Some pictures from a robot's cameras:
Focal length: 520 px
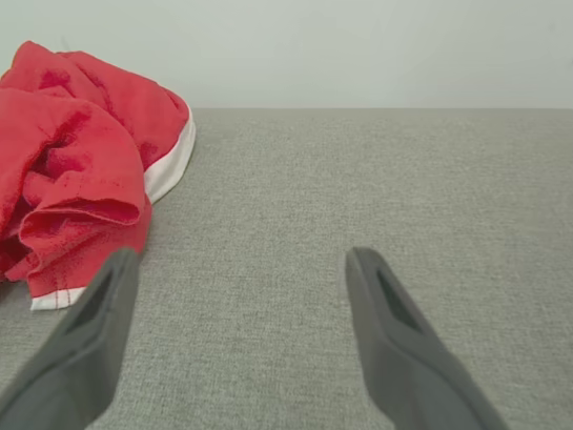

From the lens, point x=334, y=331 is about 225 millimeters away.
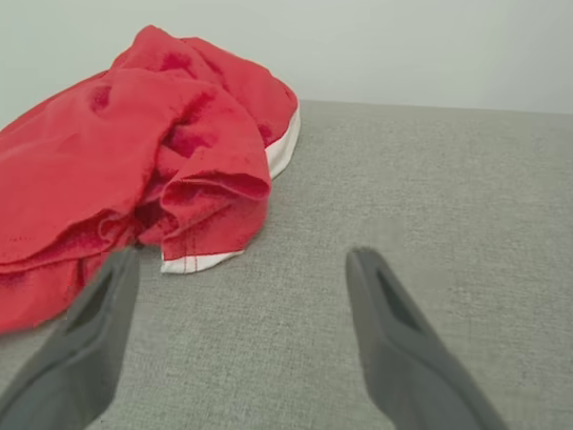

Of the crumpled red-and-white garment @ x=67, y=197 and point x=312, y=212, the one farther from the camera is point x=312, y=212.
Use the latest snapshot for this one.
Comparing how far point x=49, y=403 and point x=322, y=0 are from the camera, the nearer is point x=49, y=403.
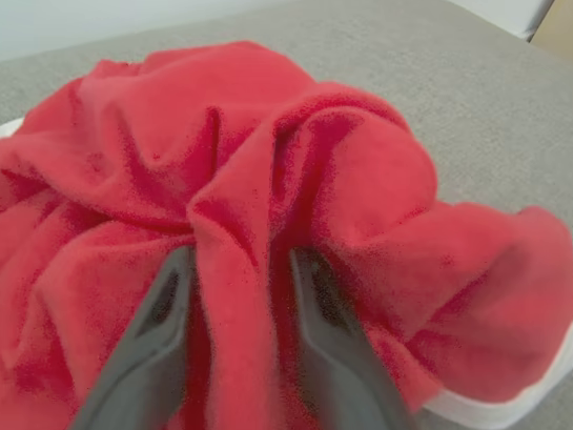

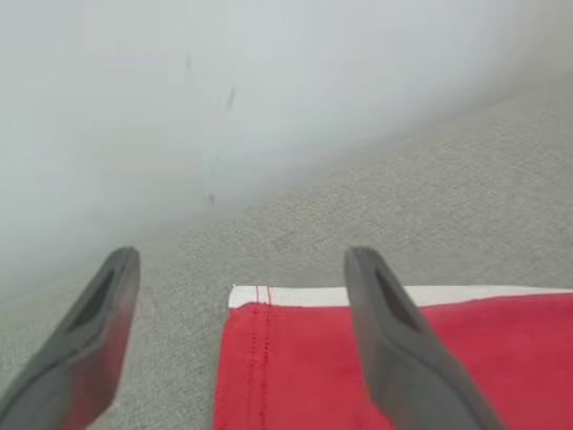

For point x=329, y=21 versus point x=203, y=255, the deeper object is point x=329, y=21.
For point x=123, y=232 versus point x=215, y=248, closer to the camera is point x=215, y=248.
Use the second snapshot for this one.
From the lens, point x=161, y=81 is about 334 millimeters away.
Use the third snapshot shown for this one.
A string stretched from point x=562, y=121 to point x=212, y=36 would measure 249 millimeters.
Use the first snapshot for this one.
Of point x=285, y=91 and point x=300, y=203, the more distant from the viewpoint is point x=285, y=91.
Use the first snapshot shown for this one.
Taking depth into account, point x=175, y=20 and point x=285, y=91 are 153 millimeters apart.
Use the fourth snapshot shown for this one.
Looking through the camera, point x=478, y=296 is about 250 millimeters away.
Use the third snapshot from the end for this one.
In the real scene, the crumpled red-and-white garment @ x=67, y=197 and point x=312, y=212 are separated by 139 millimeters, point to point.
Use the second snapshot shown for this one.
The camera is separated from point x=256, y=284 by 258 millimeters.
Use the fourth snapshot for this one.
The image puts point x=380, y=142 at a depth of 524 millimeters.
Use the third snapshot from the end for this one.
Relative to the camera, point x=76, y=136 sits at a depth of 313 millimeters.
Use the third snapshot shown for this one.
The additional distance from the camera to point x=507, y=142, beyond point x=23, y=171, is 175 millimeters.
